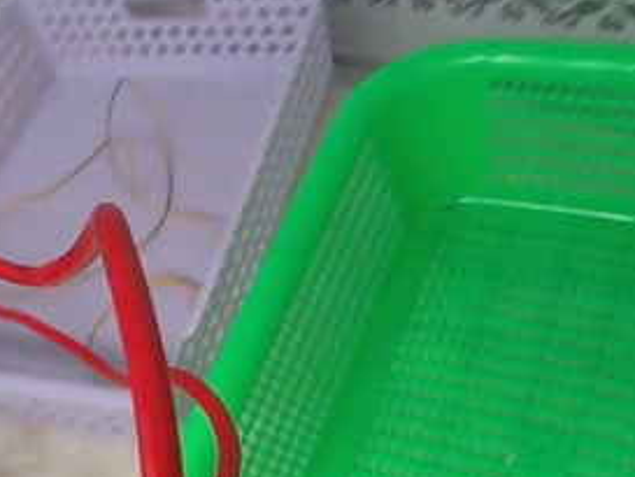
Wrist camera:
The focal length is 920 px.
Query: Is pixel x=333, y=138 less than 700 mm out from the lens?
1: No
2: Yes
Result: 2
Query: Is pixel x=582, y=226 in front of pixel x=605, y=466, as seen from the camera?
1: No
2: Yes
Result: 1
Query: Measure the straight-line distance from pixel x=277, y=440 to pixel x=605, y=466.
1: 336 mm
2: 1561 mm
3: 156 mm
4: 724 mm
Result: 3
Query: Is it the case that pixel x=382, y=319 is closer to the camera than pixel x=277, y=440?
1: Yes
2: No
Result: 2
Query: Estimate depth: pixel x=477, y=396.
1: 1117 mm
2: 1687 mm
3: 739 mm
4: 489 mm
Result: 4
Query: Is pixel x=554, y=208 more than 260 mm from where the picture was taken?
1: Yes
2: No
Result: 1
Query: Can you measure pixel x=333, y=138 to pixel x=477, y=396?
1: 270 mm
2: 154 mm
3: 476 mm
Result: 2
